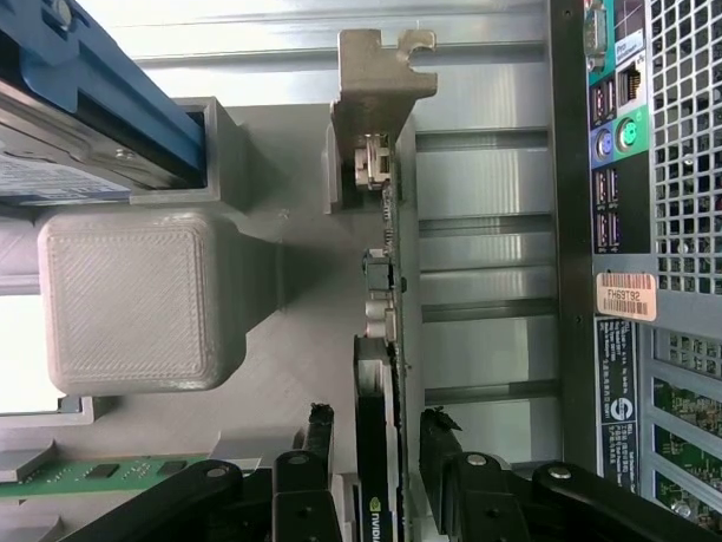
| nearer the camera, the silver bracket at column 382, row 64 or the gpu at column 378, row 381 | the silver bracket |
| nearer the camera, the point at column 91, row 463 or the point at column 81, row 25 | the point at column 81, row 25 |
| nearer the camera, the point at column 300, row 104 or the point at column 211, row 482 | the point at column 211, row 482 |
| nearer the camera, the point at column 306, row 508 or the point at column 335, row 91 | the point at column 306, row 508 |
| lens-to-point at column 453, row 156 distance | 22cm |
